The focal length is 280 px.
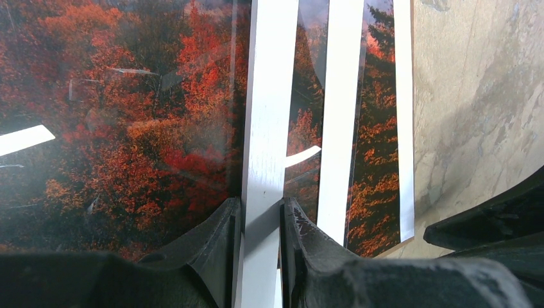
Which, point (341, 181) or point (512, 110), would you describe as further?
point (512, 110)

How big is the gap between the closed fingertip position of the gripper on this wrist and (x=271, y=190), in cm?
0.8

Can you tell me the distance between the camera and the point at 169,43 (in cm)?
12.4

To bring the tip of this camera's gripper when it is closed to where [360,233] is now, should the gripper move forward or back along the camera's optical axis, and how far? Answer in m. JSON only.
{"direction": "forward", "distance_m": 0.057}

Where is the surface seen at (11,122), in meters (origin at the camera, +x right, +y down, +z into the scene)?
(-0.101, -0.013, 0.105)

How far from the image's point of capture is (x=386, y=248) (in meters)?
0.225

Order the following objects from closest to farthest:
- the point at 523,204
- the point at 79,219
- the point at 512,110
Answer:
the point at 79,219 < the point at 523,204 < the point at 512,110

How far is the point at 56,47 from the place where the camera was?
10.6 centimetres

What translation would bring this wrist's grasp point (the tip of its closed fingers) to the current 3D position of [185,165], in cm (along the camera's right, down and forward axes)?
(-3.8, -2.1, -1.0)

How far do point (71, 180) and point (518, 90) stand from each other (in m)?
0.378

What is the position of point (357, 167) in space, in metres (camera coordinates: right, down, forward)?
(0.056, 0.008, 0.191)

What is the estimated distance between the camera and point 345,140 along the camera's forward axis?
0.181 metres

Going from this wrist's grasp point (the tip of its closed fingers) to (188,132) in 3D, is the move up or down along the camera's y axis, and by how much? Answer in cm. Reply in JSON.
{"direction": "up", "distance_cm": 3.7}

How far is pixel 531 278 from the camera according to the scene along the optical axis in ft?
0.507

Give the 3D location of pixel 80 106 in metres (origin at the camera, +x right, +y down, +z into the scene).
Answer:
(-0.082, -0.021, 0.114)

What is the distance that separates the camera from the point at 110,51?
0.115 meters

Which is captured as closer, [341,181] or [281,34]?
[281,34]

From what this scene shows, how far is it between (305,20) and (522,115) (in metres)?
0.285

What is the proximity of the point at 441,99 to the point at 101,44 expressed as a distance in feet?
0.769

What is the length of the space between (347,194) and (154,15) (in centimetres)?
15.3

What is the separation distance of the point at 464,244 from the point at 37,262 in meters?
0.253

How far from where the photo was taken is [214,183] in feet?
0.484

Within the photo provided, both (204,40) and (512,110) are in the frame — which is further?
(512,110)

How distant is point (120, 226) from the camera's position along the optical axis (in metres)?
0.130

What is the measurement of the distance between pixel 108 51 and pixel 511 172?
1.284 ft

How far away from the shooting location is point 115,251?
0.131m

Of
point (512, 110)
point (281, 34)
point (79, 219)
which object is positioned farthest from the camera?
point (512, 110)
